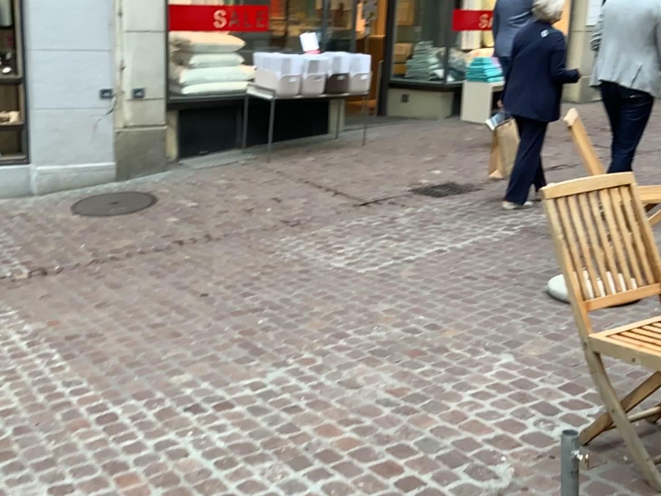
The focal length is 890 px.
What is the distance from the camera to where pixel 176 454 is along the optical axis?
3.18 metres

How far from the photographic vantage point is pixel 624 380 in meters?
3.65

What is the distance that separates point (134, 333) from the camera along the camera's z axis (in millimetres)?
4463

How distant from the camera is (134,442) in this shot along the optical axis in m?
3.28

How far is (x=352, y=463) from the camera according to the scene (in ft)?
10.1

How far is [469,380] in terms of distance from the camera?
3.73 m

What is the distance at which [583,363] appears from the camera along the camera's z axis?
3.87 meters

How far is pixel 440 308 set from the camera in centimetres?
463

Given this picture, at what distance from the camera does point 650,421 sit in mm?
3188
